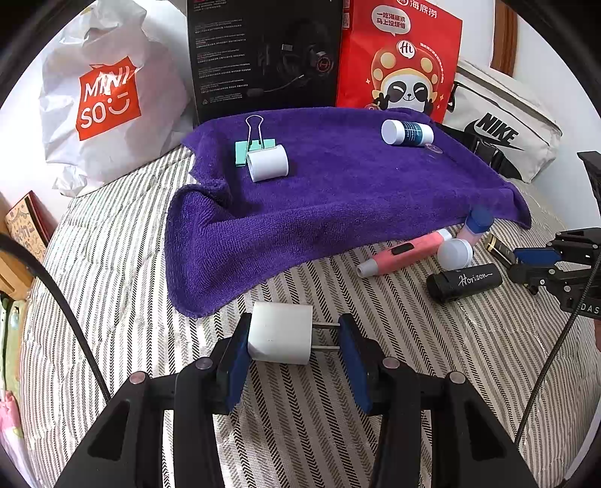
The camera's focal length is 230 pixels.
Tell me the distance from the camera to the white charger plug near (x=280, y=334). Measure in m. Leave out the unit. 0.099
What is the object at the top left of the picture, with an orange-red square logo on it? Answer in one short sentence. It is a white plastic shopping bag.
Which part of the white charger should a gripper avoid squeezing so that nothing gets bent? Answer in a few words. Its metal prongs.
What's the z-distance of the striped bedding near (x=132, y=263) from the camera? Measure in m. Leave out the unit. 0.148
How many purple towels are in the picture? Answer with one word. One
how far is the striped bedding near (x=132, y=263) from the spot near (x=268, y=163) in real life
Measure in m. Leave out the unit. 0.139
